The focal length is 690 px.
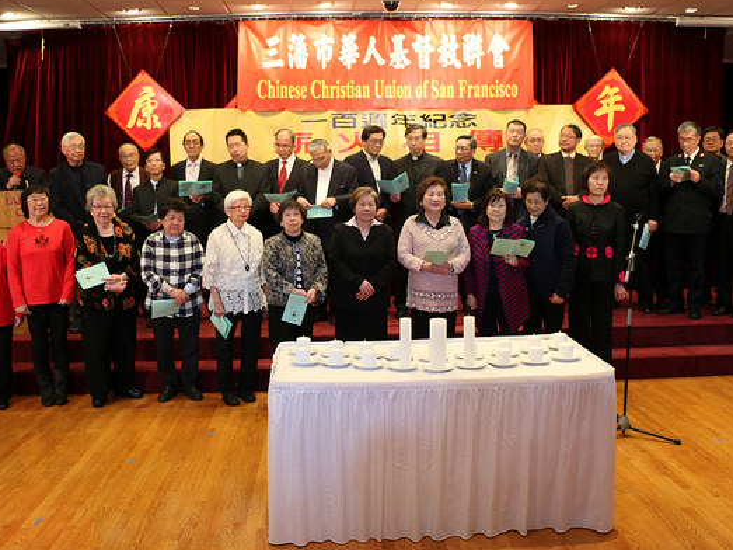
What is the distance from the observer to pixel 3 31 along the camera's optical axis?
7077 mm

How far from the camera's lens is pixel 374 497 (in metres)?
2.92

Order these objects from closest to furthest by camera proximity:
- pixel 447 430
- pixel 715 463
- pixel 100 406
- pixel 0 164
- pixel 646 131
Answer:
pixel 447 430, pixel 715 463, pixel 100 406, pixel 646 131, pixel 0 164

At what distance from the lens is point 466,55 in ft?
22.0

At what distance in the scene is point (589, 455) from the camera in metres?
2.96

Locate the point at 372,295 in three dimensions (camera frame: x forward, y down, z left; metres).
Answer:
(4.30, 0.13, -0.03)

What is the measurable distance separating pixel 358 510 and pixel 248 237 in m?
2.10

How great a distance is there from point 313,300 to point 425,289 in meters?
0.70

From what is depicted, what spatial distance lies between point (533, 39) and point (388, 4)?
6.17ft

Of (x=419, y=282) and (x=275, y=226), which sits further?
(x=275, y=226)

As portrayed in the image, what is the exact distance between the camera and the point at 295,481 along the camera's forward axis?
9.32 feet

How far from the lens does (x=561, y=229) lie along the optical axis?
4.29 metres

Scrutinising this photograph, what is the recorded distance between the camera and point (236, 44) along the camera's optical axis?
689 centimetres

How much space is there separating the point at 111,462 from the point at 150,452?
8.8 inches

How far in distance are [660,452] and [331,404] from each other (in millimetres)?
2202

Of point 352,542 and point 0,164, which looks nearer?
point 352,542

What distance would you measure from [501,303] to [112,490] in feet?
8.03

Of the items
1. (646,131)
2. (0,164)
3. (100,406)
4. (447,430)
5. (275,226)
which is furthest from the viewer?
(0,164)

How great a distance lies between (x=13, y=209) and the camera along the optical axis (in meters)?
5.97

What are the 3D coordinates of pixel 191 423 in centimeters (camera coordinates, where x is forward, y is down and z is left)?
(445, 95, 113)

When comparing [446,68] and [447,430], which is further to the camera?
[446,68]

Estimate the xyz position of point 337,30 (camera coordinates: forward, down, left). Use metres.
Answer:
(6.60, -2.33, 0.28)

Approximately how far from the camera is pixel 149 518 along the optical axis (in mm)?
3235
